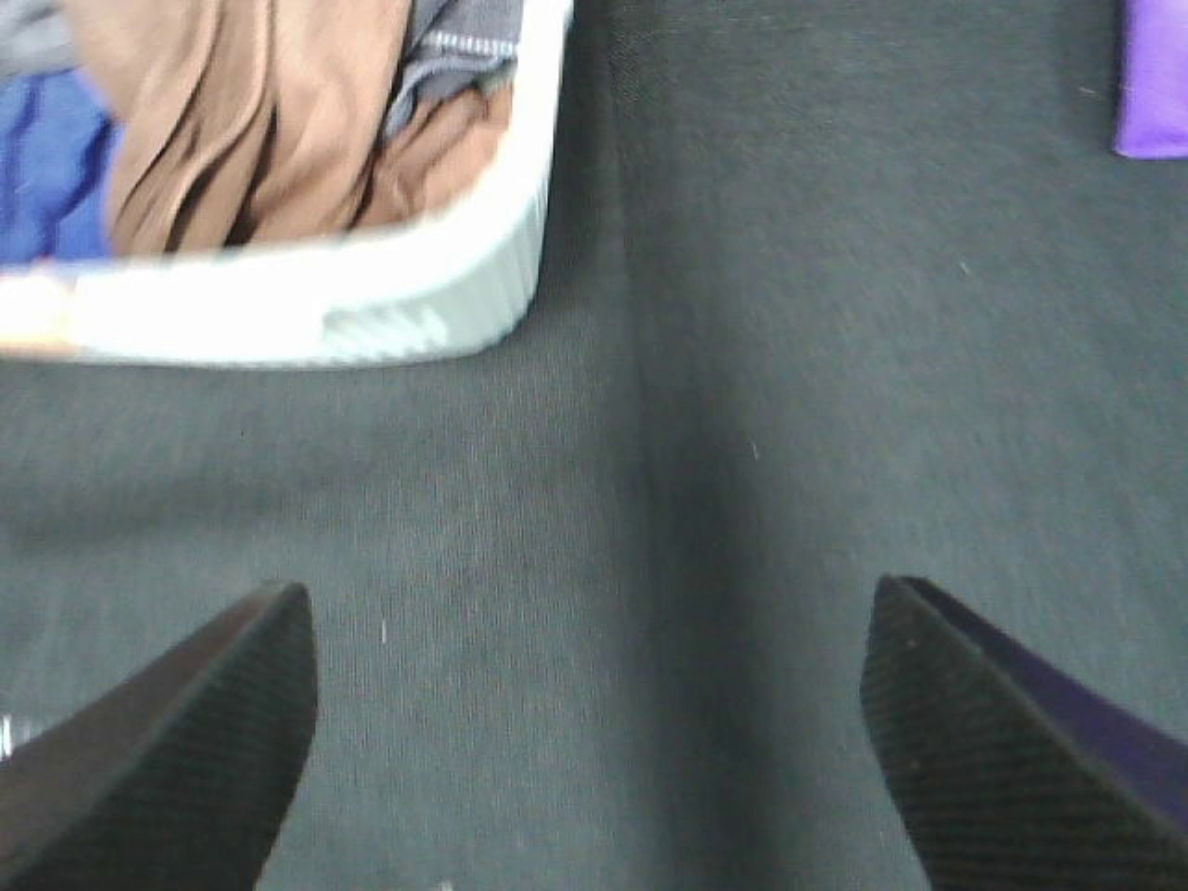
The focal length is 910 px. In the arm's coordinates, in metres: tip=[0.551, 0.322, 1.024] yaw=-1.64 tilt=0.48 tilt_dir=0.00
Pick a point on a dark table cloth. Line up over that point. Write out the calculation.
Dark table cloth: pixel (743, 372)
Going straight down, the gripper lands at: (598, 552)
Error right in the picture ≈ 0.066 m
Error up in the picture ≈ 0.082 m
Picture right, in the arm's axes = (cos(yaw), sin(yaw)) = (cos(-1.64), sin(-1.64)) = (-0.069, -0.998)
Picture up, in the arm's axes = (-sin(yaw), cos(yaw)) = (0.998, -0.069)
Move = error right × picture right + error up × picture up = 0.066 × (-0.069, -0.998) + 0.082 × (0.998, -0.069) = (0.077, -0.072) m
Goal = tip + move = (0.551, 0.322) + (0.077, -0.072) = (0.628, 0.250) m
Distance to move = √(0.077² + (-0.072)²) = 0.105 m
Lined up before the move (within 0.02 m)? 0.105 ≥ 0.02, so no
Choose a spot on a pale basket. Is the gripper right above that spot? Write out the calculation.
Pale basket: pixel (429, 279)
Going straight down, the gripper lands at: (598, 552)
Error right in the picture ≈ -0.048 m
Error up in the picture ≈ 0.082 m
Picture right, in the arm's axes = (cos(yaw), sin(yaw)) = (cos(-1.64), sin(-1.64)) = (-0.069, -0.998)
Picture up, in the arm's axes = (-sin(yaw), cos(yaw)) = (0.998, -0.069)
Move = error right × picture right + error up × picture up = -0.048 × (-0.069, -0.998) + 0.082 × (0.998, -0.069) = (0.085, 0.042) m
Goal = tip + move = (0.551, 0.322) + (0.085, 0.042) = (0.636, 0.364) m
Distance to move = √(0.085² + 0.042²) = 0.095 m
Lined up (within 0.02 m)? 0.095 ≥ 0.02, so no
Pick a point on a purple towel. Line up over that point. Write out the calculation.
Purple towel: pixel (1155, 84)
Going straight down, the gripper lands at: (598, 552)
Error right in the picture ≈ 0.244 m
Error up in the picture ≈ 0.210 m
Picture right, in the arm's axes = (cos(yaw), sin(yaw)) = (cos(-1.64), sin(-1.64)) = (-0.069, -0.998)
Picture up, in the arm's axes = (-sin(yaw), cos(yaw)) = (0.998, -0.069)
Move = error right × picture right + error up × picture up = 0.244 × (-0.069, -0.998) + 0.210 × (0.998, -0.069) = (0.193, -0.258) m
Goal = tip + move = (0.551, 0.322) + (0.193, -0.258) = (0.744, 0.064) m
Distance to move = √(0.193² + (-0.258)²) = 0.322 m
Lined up before the move (within 0.02 m)? 0.322 ≥ 0.02, so no
